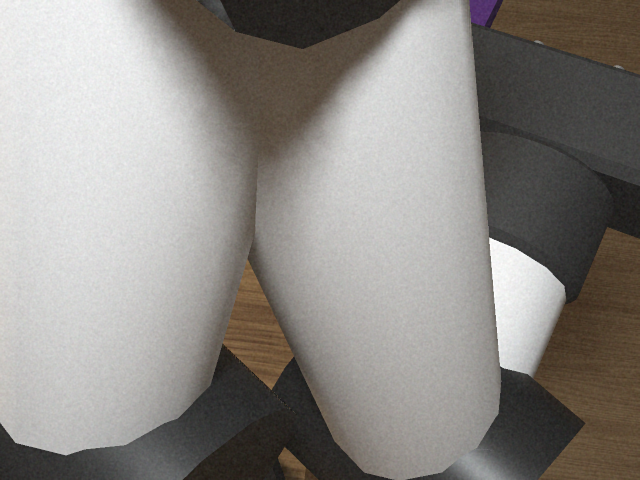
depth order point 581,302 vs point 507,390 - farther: Point 581,302
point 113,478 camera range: 0.240 m
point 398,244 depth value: 0.210 m
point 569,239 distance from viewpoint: 0.362 m
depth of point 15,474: 0.249 m
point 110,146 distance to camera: 0.164 m
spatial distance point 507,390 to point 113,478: 0.154 m
